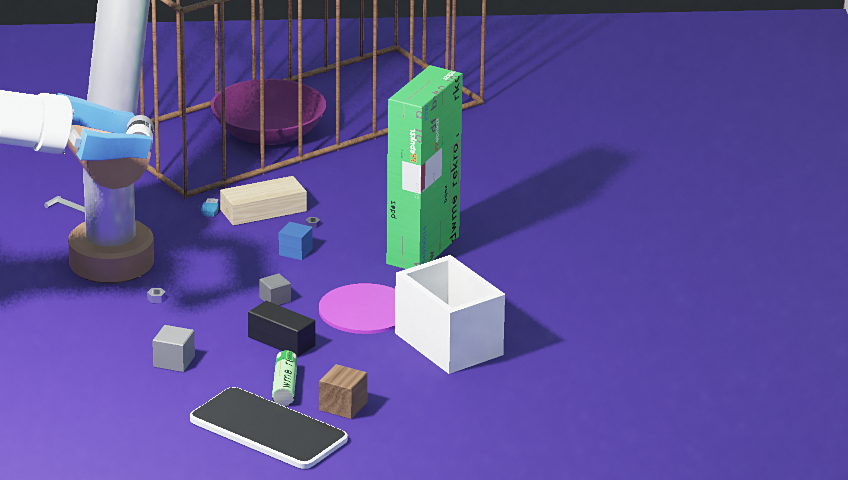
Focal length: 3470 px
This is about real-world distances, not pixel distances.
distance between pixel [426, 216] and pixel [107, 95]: 0.3 meters
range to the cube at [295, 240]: 3.6 meters
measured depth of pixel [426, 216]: 3.5 meters
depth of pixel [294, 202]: 3.6 meters
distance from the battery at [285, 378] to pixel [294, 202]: 0.4 meters
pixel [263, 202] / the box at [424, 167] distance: 0.2 meters
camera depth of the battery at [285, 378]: 3.3 meters
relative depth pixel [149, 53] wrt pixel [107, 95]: 0.5 meters
